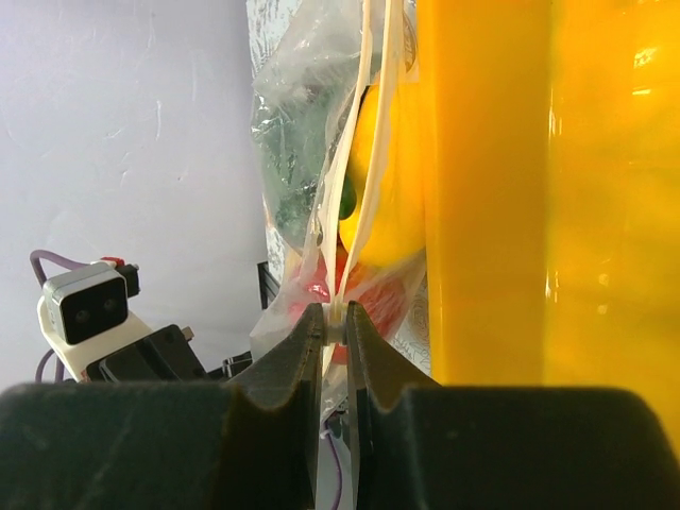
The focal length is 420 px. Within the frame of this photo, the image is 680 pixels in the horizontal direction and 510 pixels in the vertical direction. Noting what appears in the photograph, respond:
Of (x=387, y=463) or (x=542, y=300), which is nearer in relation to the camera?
(x=387, y=463)

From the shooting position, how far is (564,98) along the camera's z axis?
17.5 cm

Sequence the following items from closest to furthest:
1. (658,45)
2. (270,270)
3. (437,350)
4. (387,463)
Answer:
1. (387,463)
2. (658,45)
3. (437,350)
4. (270,270)

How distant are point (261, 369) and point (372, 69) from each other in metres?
0.12

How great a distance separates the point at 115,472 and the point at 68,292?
0.26 metres

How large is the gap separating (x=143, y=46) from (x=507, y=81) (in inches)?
24.11

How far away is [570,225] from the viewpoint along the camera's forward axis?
182 millimetres

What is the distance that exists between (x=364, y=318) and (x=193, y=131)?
63.3cm

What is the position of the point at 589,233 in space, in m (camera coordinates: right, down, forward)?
(0.105, -0.011, 0.175)

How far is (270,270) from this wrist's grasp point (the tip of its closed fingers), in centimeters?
59.8

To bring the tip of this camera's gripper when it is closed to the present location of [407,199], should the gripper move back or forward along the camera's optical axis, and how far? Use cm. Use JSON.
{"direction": "forward", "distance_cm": 2.3}

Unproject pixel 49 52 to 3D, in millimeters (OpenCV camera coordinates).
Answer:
(-398, -283, 564)

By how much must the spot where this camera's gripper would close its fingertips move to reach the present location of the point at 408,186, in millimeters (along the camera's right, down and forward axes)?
(29, -49, 22)

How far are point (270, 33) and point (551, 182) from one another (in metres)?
0.47

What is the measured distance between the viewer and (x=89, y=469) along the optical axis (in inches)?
1.18

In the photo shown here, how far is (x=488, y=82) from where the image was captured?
0.545ft

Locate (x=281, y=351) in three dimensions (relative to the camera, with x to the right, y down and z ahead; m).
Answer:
(-0.014, 0.021, 0.098)

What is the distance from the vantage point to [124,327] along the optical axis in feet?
0.95

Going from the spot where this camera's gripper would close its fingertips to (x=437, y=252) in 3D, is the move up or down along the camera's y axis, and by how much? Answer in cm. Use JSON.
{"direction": "up", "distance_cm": 2.2}

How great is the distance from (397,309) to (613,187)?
0.340 feet

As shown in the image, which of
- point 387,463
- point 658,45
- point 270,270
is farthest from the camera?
point 270,270

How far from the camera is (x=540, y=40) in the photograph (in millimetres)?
173

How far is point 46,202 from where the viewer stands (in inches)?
24.16

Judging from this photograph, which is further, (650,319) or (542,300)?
(542,300)

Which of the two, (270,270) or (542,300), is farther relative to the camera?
(270,270)

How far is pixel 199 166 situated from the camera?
0.69 metres

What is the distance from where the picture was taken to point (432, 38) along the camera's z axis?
0.508 ft
